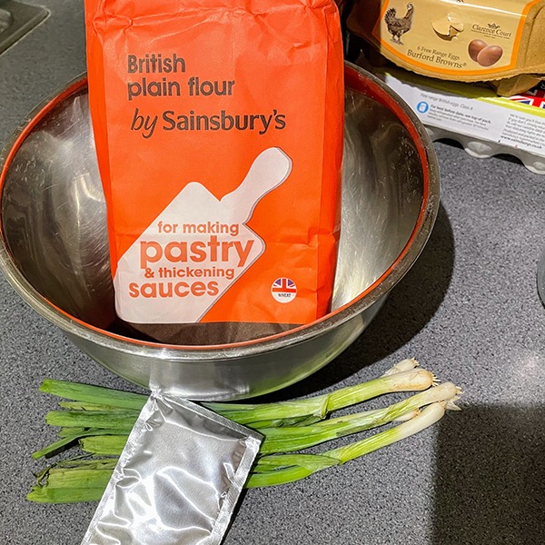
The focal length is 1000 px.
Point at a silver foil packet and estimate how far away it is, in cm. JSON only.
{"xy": [174, 478], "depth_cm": 59.6}
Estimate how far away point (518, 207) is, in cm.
75.7
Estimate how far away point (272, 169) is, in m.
0.594
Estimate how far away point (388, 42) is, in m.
0.713
